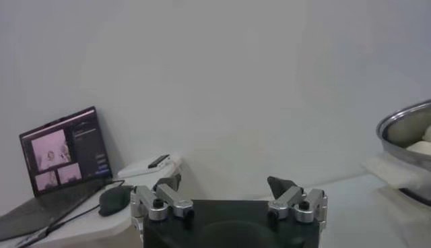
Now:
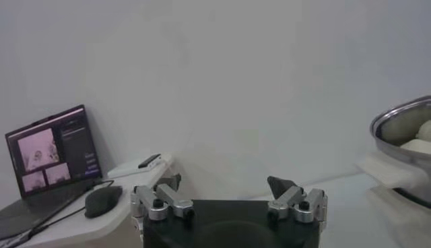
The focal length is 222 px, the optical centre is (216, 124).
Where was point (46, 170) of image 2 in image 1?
[58, 169]
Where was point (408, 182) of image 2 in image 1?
[414, 183]
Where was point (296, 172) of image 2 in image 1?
[303, 173]
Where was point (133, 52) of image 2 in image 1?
[142, 56]
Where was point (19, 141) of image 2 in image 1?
[32, 141]
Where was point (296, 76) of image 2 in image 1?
[303, 78]
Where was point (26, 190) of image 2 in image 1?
[39, 189]
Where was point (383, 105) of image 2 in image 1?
[389, 107]
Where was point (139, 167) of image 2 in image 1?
[149, 167]
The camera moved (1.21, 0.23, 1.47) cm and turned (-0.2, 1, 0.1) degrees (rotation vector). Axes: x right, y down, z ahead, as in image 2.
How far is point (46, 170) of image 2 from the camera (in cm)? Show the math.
Match in image 1: (58, 169)
Lens distortion: small
Corrected for the turn = (58, 169) rotated by (0.2, -1, -0.1) degrees = (52, 169)
Parallax in x = 52 - 46 = 6 px, too small to triangulate
Estimated depth ~ 77.2 cm
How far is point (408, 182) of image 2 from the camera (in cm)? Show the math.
Match in image 1: (414, 183)
Lens distortion: small
Corrected for the turn = (414, 183) rotated by (0.2, -1, -0.1) degrees = (407, 181)
Parallax in x = 407 - 408 = -1 px, too small to triangulate
Estimated depth ~ 26.7 cm
